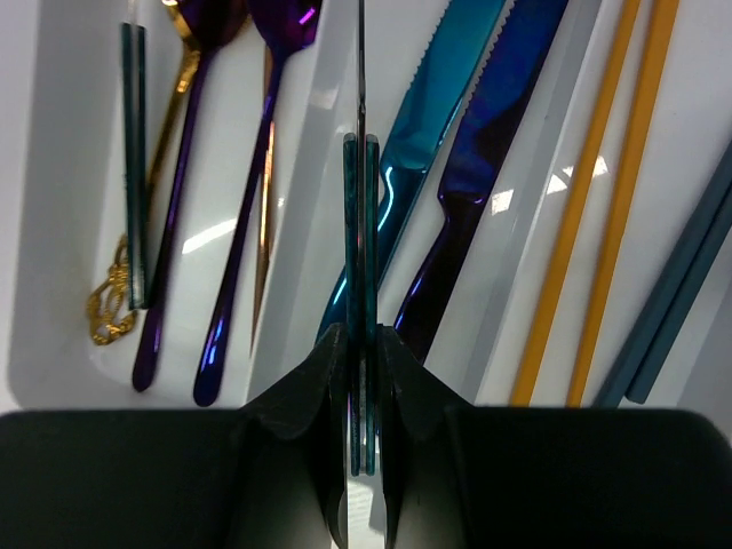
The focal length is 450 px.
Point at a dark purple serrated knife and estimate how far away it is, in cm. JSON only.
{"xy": [504, 88], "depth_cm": 16.0}
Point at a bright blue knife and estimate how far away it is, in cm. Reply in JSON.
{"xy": [430, 103], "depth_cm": 16.6}
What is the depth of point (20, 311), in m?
0.175
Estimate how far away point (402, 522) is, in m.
0.071
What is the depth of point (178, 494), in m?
0.030
